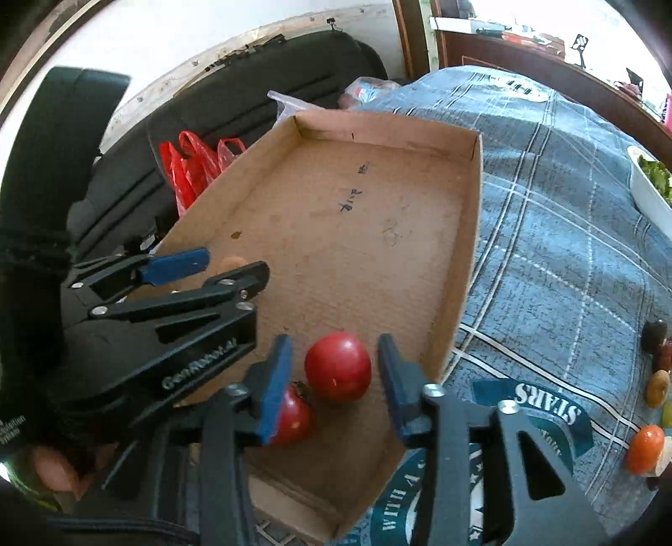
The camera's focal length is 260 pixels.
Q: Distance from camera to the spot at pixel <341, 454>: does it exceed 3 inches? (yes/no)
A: yes
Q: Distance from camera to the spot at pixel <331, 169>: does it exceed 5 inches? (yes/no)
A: yes
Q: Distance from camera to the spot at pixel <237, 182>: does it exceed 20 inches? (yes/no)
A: no
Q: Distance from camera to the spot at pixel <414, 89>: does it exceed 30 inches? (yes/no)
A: no
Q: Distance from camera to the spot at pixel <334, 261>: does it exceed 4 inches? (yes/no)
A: yes
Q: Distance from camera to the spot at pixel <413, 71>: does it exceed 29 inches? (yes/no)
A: yes
